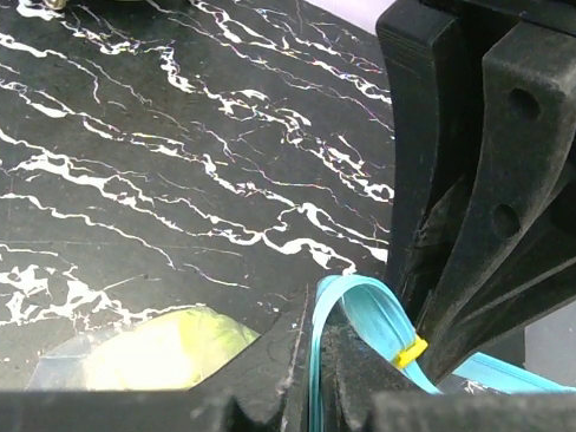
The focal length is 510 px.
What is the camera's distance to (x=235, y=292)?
1.324 feet

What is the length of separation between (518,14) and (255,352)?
0.09m

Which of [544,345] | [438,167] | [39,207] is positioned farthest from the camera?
[544,345]

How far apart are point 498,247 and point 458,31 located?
5.5 centimetres

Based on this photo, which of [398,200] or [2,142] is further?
[2,142]

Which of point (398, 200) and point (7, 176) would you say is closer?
point (398, 200)

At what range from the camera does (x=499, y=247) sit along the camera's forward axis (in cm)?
12.8

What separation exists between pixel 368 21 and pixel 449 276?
2.031 feet

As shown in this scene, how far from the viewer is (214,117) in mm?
506

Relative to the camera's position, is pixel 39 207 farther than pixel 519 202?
Yes

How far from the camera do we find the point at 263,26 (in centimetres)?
61.7

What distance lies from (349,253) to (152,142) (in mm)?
201

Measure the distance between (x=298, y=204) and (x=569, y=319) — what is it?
30.9cm

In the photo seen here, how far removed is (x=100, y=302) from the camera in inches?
14.39

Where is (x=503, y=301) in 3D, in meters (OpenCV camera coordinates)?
(0.072, 0.029, 0.165)

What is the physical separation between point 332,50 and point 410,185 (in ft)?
1.72

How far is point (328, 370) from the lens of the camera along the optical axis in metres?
0.09

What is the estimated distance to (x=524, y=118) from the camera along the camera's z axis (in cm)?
10.7

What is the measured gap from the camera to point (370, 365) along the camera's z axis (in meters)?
0.09

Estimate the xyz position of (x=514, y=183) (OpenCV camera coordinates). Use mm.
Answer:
(54, -8, 118)

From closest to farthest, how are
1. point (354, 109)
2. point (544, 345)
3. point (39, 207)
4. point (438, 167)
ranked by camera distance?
point (438, 167), point (39, 207), point (544, 345), point (354, 109)

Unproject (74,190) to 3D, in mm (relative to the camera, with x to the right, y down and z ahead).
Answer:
(-165, -19, 410)

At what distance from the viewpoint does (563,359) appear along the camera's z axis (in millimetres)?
473
